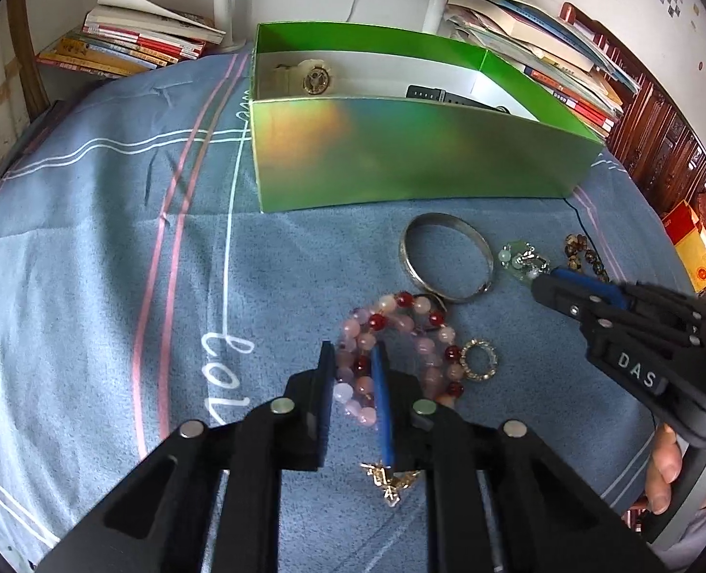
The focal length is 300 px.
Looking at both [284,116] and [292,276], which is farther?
[292,276]

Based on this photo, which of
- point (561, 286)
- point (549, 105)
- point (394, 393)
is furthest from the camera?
point (549, 105)

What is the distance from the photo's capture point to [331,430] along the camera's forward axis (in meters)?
0.116

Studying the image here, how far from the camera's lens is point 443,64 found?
269 millimetres

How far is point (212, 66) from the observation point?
0.870 ft

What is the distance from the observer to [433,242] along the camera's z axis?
17.3cm

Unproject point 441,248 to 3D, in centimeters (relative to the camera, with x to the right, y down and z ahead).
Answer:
(5.3, -2.2, 17.2)

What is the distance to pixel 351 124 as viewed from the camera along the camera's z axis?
0.404 feet

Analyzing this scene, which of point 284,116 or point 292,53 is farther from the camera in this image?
point 292,53

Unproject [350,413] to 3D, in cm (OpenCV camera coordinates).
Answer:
(-0.1, 5.5, 11.9)

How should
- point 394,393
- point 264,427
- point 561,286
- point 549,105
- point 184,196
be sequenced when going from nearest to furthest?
1. point 264,427
2. point 394,393
3. point 561,286
4. point 184,196
5. point 549,105

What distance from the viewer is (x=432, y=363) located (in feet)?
0.435

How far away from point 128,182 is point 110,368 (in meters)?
0.142

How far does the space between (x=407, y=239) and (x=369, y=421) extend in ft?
0.342

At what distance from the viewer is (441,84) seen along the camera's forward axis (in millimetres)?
292

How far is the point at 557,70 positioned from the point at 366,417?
1.543ft

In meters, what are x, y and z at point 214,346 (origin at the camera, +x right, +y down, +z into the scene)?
(-0.064, 0.028, 0.125)

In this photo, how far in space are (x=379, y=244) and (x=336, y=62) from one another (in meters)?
0.231

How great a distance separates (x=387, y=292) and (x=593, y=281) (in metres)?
0.128

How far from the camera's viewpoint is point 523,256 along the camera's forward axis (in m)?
0.167

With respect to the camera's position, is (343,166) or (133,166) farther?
(133,166)

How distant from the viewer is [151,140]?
19.2 cm

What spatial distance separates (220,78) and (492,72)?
1.072ft
